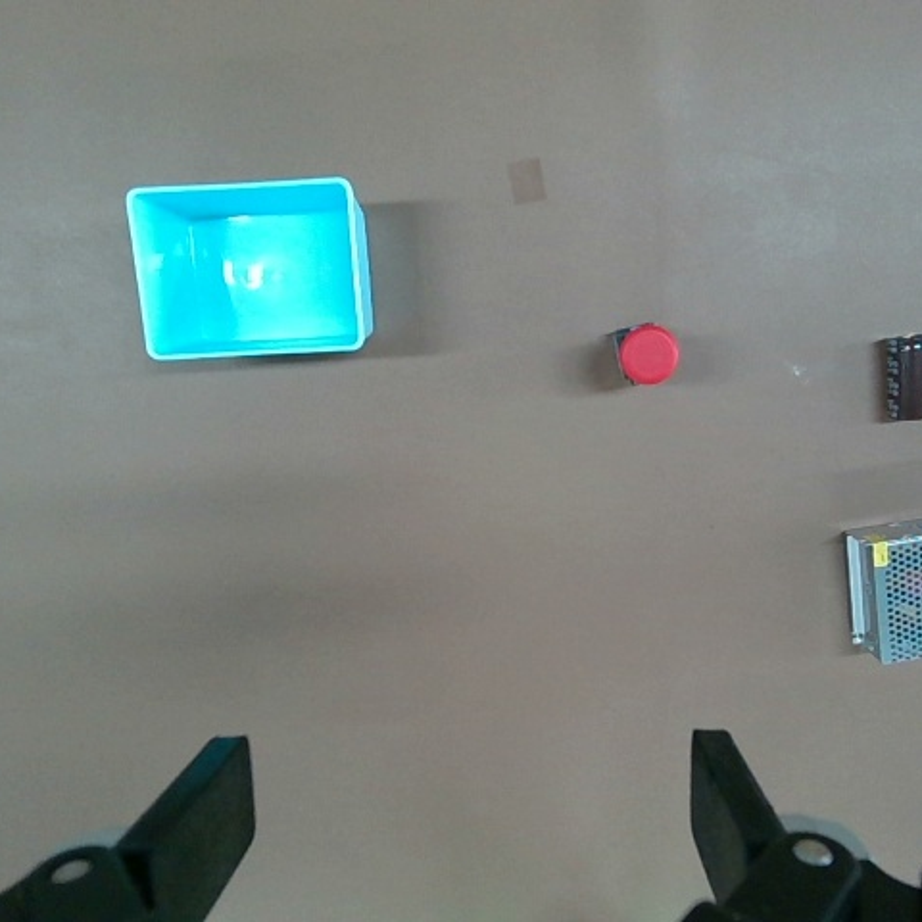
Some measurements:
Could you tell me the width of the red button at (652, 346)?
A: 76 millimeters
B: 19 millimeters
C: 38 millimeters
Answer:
C
